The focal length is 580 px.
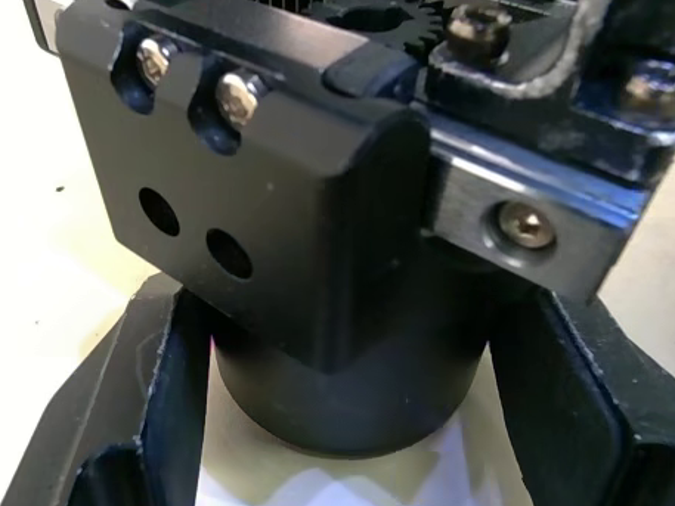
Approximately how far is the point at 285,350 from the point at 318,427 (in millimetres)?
24

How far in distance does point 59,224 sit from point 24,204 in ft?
0.040

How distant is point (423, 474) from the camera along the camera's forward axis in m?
0.092

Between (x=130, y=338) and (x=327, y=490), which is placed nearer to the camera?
(x=130, y=338)

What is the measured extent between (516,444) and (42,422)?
58 millimetres

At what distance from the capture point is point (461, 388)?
0.086 m

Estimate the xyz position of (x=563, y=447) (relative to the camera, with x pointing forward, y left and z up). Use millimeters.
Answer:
(69, -26, -22)

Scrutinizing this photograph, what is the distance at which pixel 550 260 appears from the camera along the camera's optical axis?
0.172 ft

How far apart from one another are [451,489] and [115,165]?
6.9 centimetres

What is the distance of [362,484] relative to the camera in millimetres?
91

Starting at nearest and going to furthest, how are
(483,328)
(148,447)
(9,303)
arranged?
(148,447) < (483,328) < (9,303)

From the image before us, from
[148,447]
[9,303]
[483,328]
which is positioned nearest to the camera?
[148,447]

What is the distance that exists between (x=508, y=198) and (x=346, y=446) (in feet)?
0.153

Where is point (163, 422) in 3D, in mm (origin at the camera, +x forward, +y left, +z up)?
(62, 19, -18)

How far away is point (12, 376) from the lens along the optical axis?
0.098m

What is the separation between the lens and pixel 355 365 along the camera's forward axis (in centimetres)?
7.2

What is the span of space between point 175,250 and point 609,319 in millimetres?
51

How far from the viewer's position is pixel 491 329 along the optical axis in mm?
83

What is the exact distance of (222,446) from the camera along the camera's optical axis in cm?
9.2

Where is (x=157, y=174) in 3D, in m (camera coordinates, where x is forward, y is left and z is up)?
(0.058, 0.018, 0.008)

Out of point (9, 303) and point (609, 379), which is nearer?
point (609, 379)

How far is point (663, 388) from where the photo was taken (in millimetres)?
63

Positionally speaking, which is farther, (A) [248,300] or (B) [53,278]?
(B) [53,278]
